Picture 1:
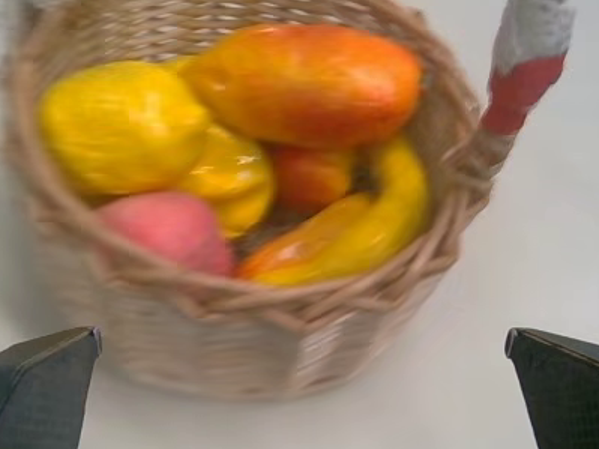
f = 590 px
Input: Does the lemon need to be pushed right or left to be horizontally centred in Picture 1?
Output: right
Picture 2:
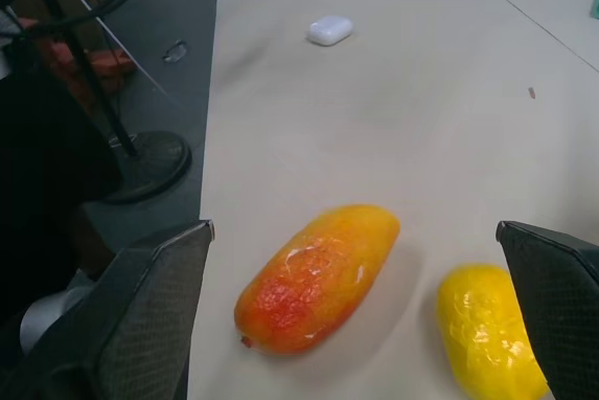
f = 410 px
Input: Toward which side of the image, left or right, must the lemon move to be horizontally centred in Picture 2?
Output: left
